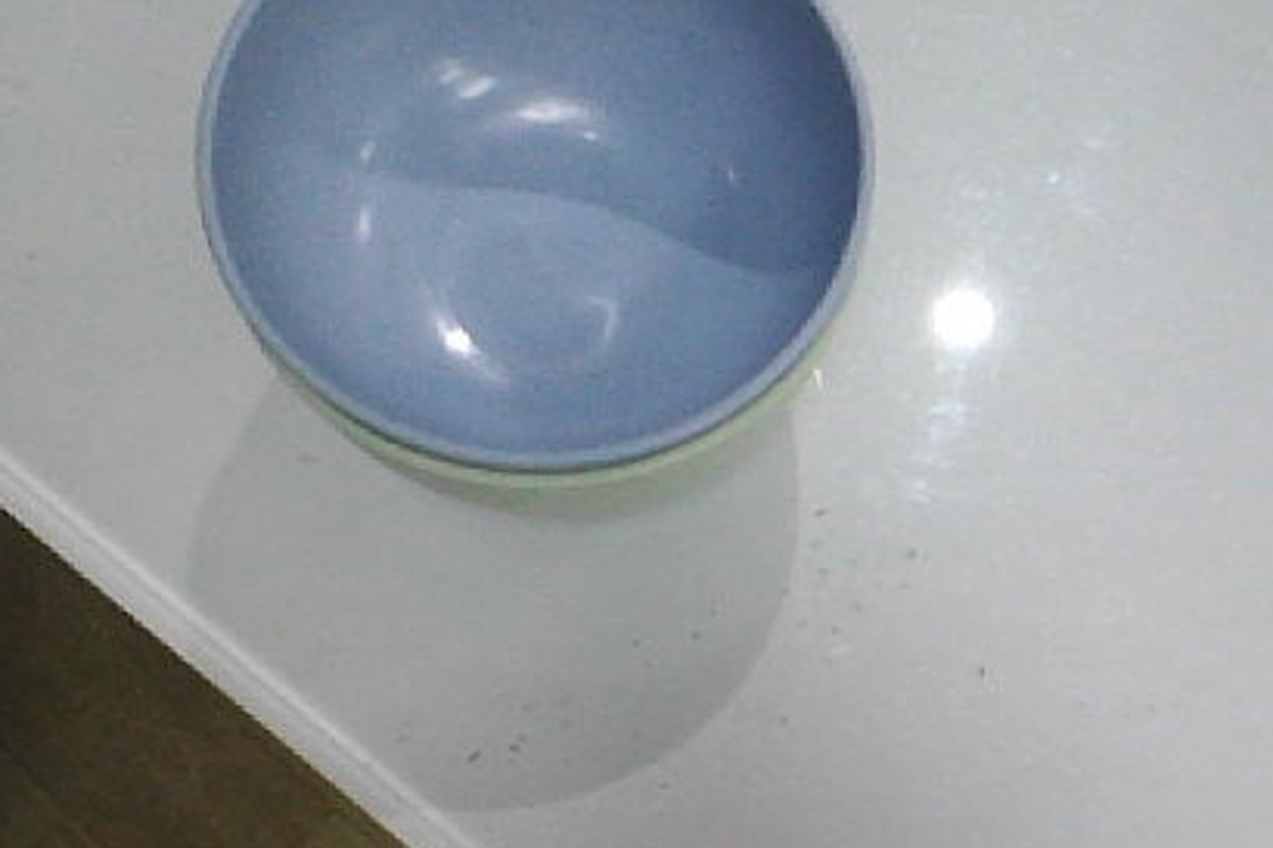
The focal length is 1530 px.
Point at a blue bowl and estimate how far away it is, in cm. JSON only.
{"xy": [535, 172], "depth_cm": 36.7}
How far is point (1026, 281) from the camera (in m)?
0.388
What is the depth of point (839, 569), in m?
0.360
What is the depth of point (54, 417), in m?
0.372
